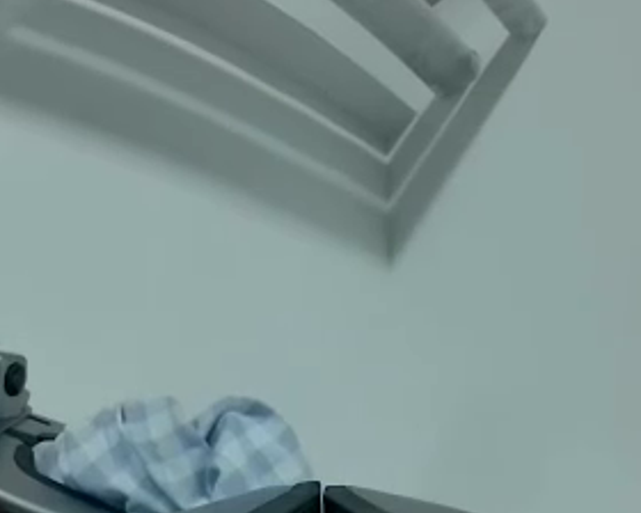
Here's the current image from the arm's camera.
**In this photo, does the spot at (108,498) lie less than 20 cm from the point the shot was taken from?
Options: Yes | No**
Yes

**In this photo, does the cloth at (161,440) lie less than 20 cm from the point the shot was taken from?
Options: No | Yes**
Yes

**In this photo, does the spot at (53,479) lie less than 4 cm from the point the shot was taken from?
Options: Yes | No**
No

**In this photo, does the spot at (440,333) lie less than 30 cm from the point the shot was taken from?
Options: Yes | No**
No

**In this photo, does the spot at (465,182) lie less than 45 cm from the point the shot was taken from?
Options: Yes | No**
No

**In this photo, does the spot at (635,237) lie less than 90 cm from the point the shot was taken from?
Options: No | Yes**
Yes

